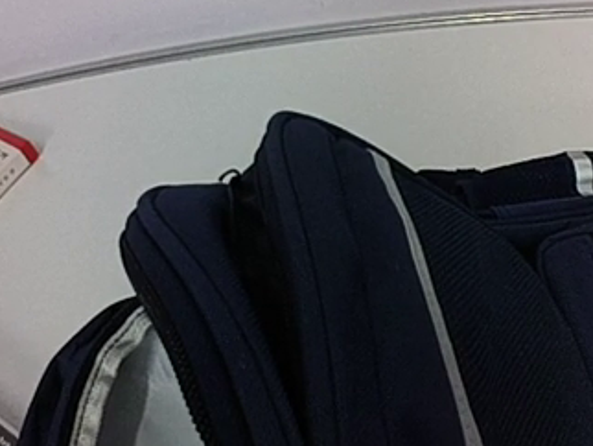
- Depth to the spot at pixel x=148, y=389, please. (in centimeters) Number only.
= 26.6
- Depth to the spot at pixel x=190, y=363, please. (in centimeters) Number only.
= 10.3
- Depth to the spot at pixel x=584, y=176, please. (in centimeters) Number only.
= 32.6
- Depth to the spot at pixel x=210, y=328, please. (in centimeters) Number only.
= 10.5
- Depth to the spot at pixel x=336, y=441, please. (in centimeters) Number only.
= 9.7
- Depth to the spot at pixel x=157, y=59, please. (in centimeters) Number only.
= 64.0
